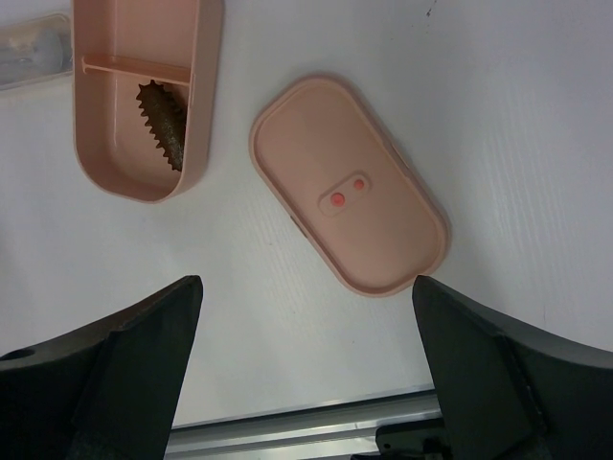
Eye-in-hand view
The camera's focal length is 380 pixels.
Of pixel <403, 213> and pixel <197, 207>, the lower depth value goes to pixel <403, 213>.
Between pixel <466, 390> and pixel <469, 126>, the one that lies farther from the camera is pixel <469, 126>.
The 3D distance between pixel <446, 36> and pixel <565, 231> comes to seventeen centimetres.
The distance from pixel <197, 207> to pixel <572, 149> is thirty centimetres.
